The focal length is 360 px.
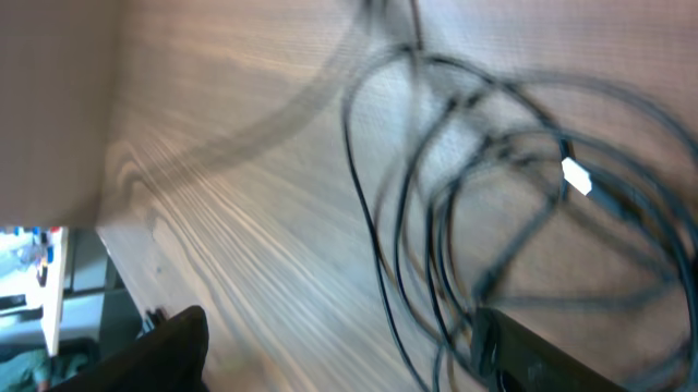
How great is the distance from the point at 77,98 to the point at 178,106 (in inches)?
14.24

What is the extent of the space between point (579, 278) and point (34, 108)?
0.85 meters

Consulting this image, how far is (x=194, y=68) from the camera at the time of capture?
0.43 m

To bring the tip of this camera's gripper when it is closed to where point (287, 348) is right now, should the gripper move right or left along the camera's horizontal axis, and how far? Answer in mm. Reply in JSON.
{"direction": "left", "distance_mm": 49}

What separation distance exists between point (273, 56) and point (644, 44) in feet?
0.88

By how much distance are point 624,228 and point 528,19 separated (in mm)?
108

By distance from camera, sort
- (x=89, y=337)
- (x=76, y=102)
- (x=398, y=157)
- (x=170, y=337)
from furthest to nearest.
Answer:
(x=89, y=337) > (x=76, y=102) > (x=398, y=157) > (x=170, y=337)

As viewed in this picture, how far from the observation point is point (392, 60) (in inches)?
9.06

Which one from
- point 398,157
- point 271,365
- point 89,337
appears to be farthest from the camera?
point 89,337

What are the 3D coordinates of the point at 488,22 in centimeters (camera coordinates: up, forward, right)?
(9.2, 18.7, 7.6)

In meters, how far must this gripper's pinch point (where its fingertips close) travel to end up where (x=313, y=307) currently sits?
0.19

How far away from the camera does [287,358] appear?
0.983 ft

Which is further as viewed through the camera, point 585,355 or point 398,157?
point 398,157

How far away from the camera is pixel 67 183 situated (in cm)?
71.3

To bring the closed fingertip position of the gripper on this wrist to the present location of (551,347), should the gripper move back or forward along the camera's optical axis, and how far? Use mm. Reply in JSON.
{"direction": "back", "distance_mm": 24}

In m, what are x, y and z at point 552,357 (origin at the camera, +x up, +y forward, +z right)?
(-0.031, 0.066, 0.039)

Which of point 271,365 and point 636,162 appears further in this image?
point 271,365

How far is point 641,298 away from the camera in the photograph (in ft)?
0.47

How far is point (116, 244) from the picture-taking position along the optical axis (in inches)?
26.19

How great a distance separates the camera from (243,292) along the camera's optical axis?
0.35 m

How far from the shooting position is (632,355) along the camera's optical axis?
0.472ft

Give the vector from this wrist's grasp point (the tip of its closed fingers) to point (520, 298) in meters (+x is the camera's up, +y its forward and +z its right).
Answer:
(-0.016, 0.079, 0.087)

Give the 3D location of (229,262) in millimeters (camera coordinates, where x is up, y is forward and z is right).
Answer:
(-71, 369, -121)

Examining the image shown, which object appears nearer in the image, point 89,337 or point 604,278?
point 604,278

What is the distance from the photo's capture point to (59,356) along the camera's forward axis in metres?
2.08

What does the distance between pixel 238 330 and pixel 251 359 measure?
1.29 inches

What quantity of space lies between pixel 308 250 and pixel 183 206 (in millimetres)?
246
